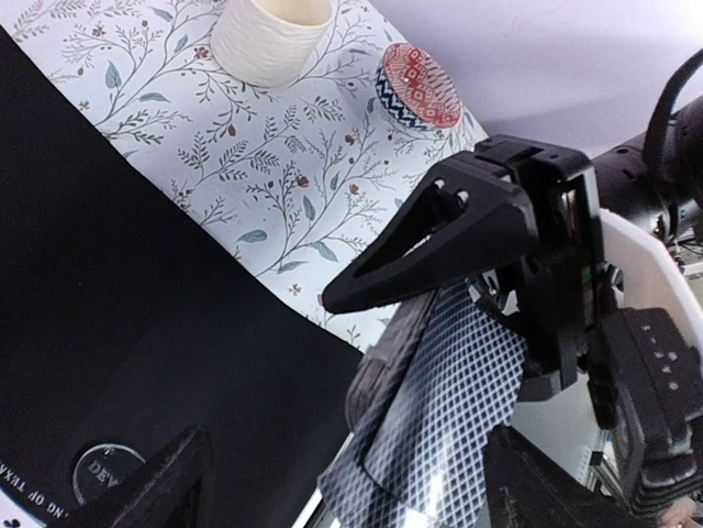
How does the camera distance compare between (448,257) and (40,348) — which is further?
(40,348)

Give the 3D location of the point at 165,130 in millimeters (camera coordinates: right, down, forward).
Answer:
(-152, -107, 273)

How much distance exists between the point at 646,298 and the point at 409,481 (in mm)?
90

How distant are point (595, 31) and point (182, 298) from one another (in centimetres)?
60.9

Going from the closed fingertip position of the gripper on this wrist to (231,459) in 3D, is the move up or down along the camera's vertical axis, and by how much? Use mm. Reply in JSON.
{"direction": "down", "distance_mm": 95}

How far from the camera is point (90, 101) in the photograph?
0.240 meters

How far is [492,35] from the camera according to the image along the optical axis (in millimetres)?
471

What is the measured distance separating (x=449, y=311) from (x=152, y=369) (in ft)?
0.686

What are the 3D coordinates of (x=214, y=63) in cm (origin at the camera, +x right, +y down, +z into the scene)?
(-12.9, -18.8, 31.2)

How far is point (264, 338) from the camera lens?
0.279m

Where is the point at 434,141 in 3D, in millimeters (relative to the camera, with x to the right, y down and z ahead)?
(111, -152, 459)

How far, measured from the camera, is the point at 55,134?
218mm

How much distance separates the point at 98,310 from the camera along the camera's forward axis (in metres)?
0.217

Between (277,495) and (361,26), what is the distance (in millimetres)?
538

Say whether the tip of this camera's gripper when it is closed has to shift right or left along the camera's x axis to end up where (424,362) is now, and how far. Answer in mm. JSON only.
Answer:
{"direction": "right", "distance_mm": 23}

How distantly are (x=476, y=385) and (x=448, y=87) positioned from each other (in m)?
0.406

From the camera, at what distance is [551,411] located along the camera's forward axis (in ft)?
1.588

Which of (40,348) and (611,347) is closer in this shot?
(611,347)

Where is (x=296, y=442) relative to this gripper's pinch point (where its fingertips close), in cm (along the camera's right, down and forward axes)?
(-4.1, 9.0, 17.2)

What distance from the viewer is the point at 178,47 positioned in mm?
293

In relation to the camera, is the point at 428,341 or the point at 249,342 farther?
the point at 249,342

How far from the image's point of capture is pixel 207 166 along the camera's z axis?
28.8cm

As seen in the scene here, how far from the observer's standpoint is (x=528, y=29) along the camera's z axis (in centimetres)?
43.7

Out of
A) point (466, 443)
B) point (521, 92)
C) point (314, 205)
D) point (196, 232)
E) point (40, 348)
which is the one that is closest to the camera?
point (466, 443)

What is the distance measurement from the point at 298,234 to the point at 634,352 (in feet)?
0.913

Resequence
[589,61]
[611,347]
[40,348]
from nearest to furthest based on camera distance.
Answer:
[611,347], [40,348], [589,61]

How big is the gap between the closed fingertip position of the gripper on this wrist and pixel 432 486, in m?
0.028
